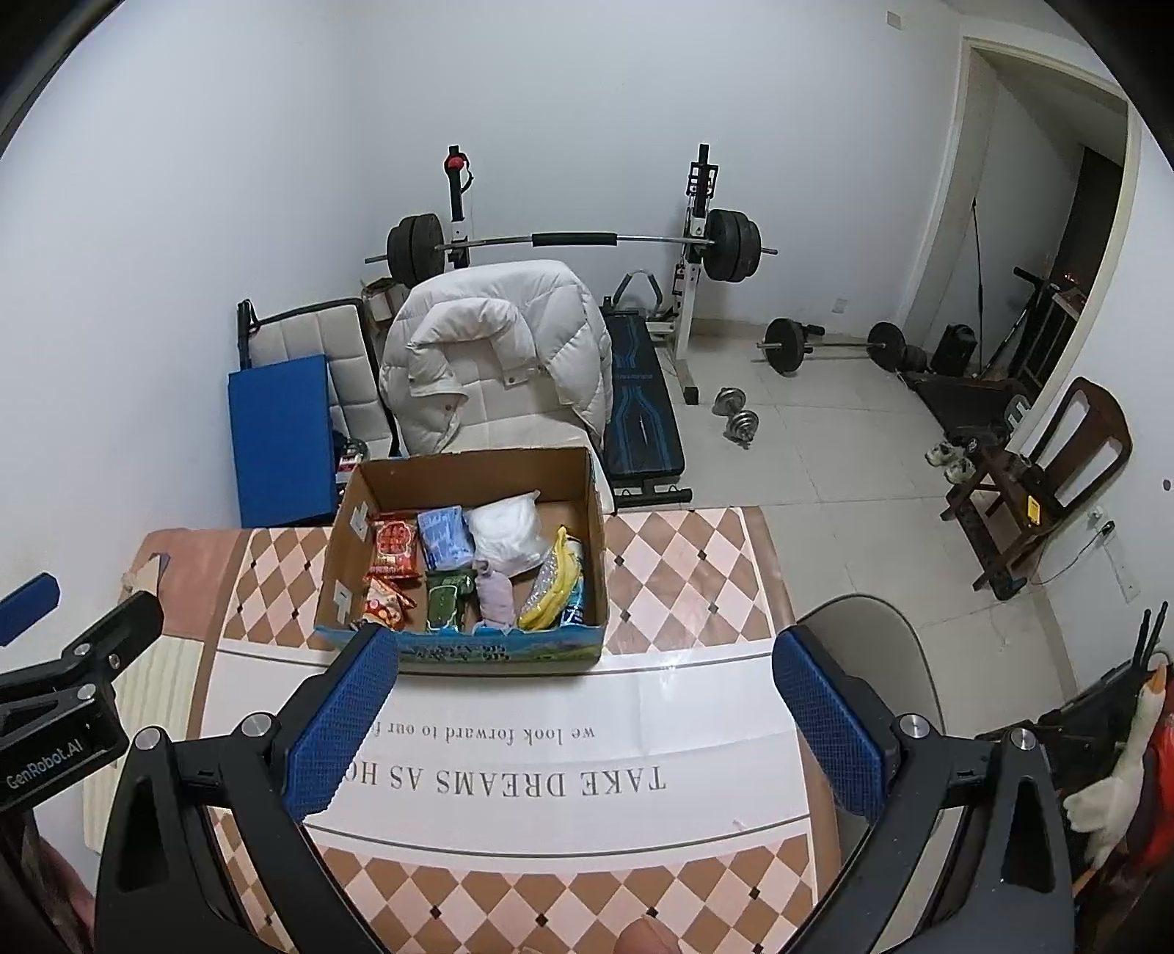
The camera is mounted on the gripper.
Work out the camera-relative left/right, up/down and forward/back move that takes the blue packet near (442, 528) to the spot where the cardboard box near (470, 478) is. right 0.035 m; up 0.068 m; forward 0.028 m
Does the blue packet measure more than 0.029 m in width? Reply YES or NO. YES
